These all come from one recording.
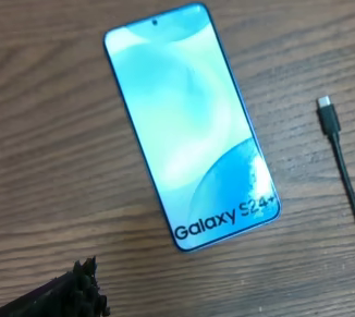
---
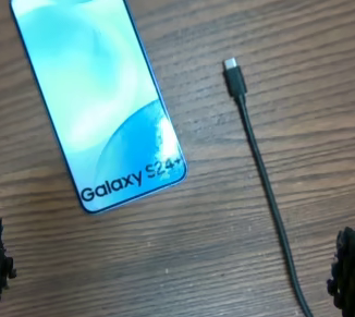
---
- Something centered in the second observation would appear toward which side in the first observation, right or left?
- Right.
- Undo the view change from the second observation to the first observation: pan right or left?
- Right.
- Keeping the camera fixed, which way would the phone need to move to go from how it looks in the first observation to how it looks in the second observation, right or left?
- Left.
